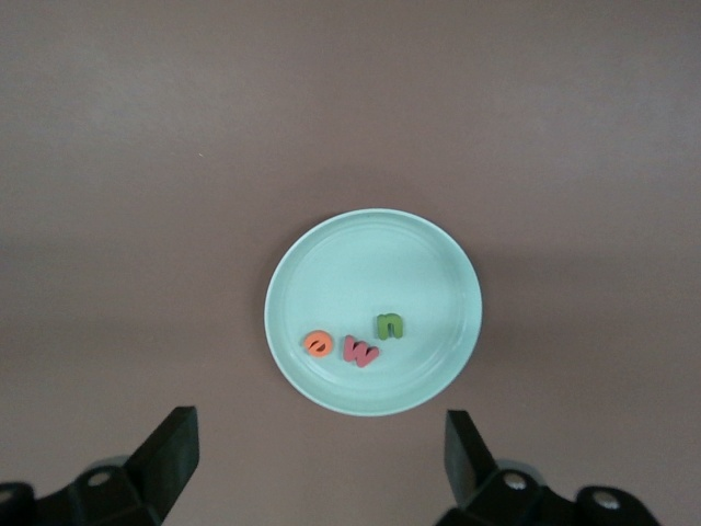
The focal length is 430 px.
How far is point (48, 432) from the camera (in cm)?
41.7
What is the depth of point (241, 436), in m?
0.43
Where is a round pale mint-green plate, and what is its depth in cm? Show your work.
Pixel: (364, 265)
Endpoints: (265, 312), (481, 312)
Apparent span = 481 - 265 = 216 px
Actual span ≈ 19.6 cm
Depth = focal length · actual span / apparent span = 430 · 19.6 / 216 = 39.0 cm
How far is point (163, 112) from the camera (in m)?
0.36
